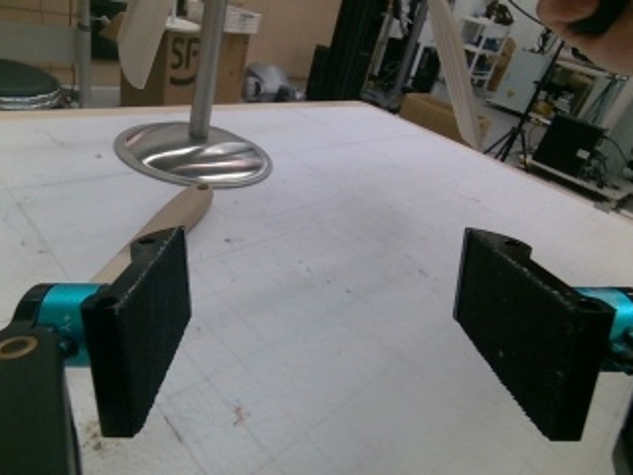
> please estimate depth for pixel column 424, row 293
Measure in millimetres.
306 mm.
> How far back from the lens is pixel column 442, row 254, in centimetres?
36.3 cm.
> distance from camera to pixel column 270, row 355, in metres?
0.220 m.
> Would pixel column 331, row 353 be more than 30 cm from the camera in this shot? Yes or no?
No.
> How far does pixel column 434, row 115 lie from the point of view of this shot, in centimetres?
219.7 cm.
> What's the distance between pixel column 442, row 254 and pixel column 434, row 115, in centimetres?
199.6 cm.
